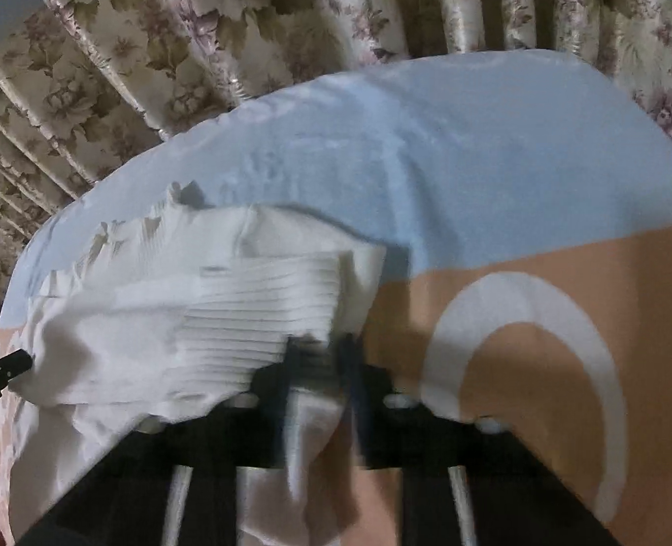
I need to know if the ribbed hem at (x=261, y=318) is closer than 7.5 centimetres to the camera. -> no
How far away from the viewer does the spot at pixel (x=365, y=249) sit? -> 14.1 centimetres
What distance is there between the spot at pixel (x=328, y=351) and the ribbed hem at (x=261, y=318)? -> 3.5 centimetres
